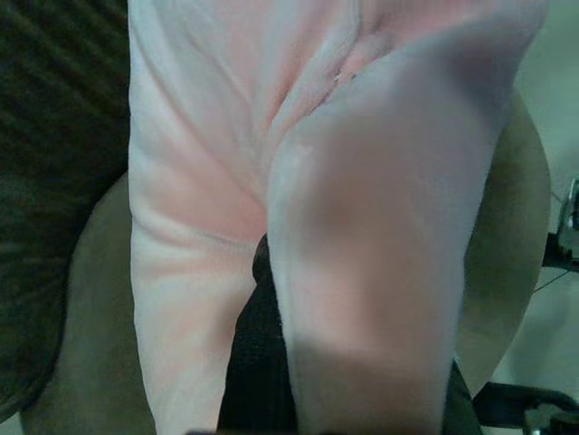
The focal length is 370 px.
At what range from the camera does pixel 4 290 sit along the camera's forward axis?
0.459m

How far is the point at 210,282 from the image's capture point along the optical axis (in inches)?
4.67

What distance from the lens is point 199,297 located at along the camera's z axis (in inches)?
4.67

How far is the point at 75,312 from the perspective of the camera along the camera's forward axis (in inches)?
20.24

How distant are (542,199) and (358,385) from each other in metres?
0.407

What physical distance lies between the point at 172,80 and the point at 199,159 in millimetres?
26

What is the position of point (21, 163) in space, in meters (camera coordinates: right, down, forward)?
(-0.336, -0.069, 0.448)

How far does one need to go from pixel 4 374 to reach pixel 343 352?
21.38 inches

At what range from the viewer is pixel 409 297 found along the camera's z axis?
2.85 inches

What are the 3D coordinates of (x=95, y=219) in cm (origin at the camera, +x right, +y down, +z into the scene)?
(-29.6, 0.0, 54.6)

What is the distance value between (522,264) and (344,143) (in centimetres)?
36.9

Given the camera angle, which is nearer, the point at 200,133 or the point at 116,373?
the point at 200,133

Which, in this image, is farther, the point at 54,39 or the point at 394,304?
the point at 54,39

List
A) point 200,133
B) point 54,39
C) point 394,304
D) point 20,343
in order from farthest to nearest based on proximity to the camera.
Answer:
point 20,343 → point 54,39 → point 200,133 → point 394,304

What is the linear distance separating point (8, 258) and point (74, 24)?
298 millimetres

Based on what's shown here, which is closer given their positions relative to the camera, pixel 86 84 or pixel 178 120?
pixel 178 120

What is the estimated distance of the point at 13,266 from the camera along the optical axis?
0.470 meters

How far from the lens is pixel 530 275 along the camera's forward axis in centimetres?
36.7

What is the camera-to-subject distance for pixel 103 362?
463 millimetres

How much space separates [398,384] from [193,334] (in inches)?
2.75

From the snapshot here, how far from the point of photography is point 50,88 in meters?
0.417

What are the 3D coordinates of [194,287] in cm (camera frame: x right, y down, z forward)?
(-3.3, 2.2, 12.1)

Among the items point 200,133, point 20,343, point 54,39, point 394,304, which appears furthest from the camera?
point 20,343
